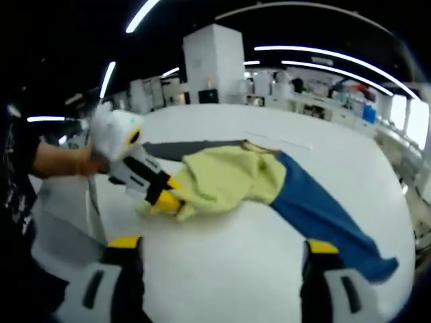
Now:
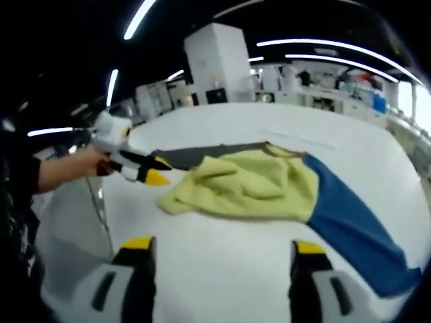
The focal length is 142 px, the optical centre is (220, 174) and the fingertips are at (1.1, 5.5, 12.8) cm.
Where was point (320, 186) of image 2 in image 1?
[287, 177]
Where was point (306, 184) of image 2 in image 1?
[273, 174]
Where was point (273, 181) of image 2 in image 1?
[245, 171]
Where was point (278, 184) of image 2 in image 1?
[249, 174]
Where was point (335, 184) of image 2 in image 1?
[302, 177]
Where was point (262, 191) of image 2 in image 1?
[235, 178]
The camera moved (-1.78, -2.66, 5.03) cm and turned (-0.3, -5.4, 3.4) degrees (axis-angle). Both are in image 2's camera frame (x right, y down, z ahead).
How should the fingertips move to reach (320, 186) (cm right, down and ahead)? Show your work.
Same point in image 1: (287, 177)
Lens distortion: too large to triangulate
Depth by eye ~ 22.8 cm
Right of the camera ~ 19.7 cm
Down from the camera ~ 2.3 cm
Offset = (right, down, depth) - fingertips = (19.7, 2.3, 22.8) - (1.1, 5.5, 12.8) = (18.6, -3.2, 10.0) cm
Between the fingers? no
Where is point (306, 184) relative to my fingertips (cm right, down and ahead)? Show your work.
Same point in image 1: (273, 174)
Lens distortion: too large to triangulate
Depth by eye ~ 23.0 cm
Right of the camera ~ 15.9 cm
Down from the camera ~ 2.0 cm
Offset = (right, down, depth) - fingertips = (15.9, 2.0, 23.0) - (1.1, 5.5, 12.8) = (14.8, -3.5, 10.2) cm
Between the fingers? no
